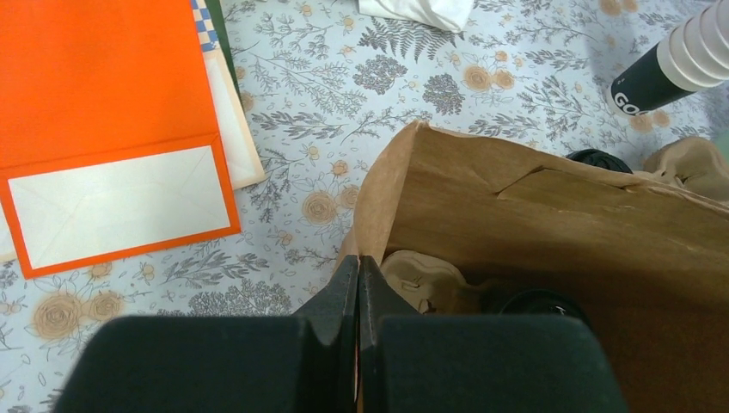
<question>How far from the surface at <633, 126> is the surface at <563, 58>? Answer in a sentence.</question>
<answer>As the crow flies, the surface at <563, 58> to the surface at <633, 126> is 14.6 centimeters.</answer>
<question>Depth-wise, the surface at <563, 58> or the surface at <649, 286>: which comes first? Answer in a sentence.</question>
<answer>From the camera's viewpoint, the closer of the surface at <563, 58> and the surface at <649, 286> is the surface at <649, 286>.</answer>
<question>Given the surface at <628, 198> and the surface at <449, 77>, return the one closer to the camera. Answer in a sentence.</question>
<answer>The surface at <628, 198> and the surface at <449, 77> differ in depth, and the closer of them is the surface at <628, 198>.</answer>
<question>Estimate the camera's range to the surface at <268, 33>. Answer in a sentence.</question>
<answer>The z-distance from the camera to the surface at <268, 33> is 47.2 centimeters.</answer>
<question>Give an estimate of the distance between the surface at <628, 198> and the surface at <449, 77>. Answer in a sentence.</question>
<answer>A string stretched from the surface at <628, 198> to the surface at <449, 77> would measure 37.5 centimeters.</answer>
